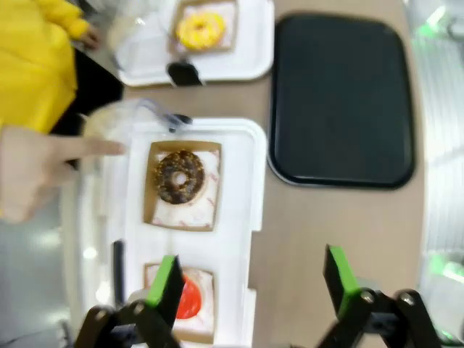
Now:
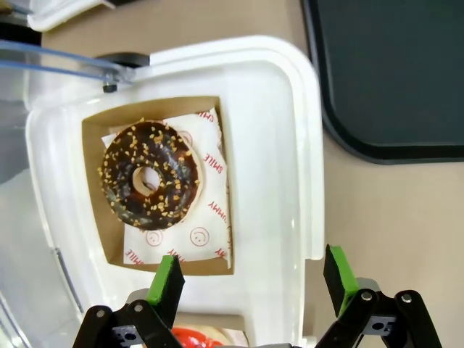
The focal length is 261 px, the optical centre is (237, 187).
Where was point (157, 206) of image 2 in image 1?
[182, 189]
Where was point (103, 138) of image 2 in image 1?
[158, 155]
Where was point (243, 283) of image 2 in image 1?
[217, 247]
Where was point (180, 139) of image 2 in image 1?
[199, 161]
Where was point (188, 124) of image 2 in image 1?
[205, 156]
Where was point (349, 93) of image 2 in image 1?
[285, 150]
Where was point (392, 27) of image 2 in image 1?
[315, 116]
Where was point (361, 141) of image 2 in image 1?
[288, 174]
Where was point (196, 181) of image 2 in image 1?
[203, 181]
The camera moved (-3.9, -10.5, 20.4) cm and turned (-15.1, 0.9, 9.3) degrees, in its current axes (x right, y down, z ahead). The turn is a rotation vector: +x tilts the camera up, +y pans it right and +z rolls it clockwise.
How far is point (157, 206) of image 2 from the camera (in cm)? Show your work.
Match in image 1: (182, 189)
Lens distortion: small
Corrected for the turn = (182, 189) rotated by (15.1, -0.9, -9.3) degrees = (171, 129)
Parallax in y = 129 - 206 = -77 px
Pixels from centre = 129 - 187 = -58 px
Depth = (focal length * move down - pixels from centre * move ahead) / parallax = (261 * (-10.5) - (-58) * 20.4) / (-77) = (-2740.5 - (-1183.2)) / (-77) = -1557.3 / (-77) = 20.2 cm
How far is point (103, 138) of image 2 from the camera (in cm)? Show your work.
Match in image 1: (158, 155)
Lens distortion: too large to triangulate
Estimated depth ~ 22.2 cm
